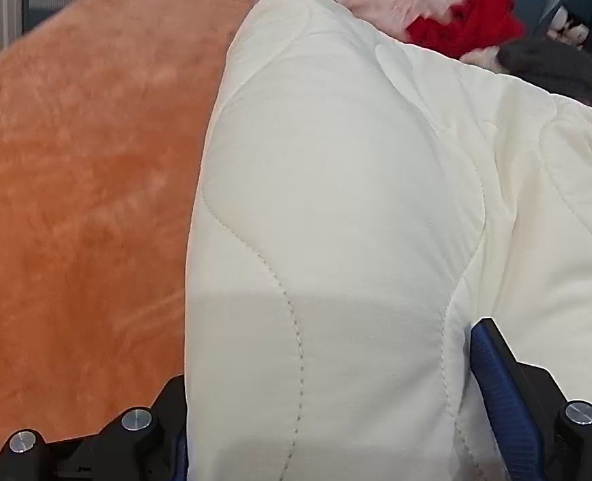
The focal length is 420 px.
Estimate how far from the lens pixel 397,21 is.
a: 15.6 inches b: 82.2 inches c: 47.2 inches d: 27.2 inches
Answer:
c
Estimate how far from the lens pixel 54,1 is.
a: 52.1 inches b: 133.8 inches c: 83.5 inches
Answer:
a
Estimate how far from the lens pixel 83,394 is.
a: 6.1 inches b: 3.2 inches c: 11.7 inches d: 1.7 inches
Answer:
c
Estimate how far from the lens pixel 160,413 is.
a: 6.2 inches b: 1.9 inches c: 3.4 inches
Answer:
c
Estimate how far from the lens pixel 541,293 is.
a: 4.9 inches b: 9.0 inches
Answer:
a
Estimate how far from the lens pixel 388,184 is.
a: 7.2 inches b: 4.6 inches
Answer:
b
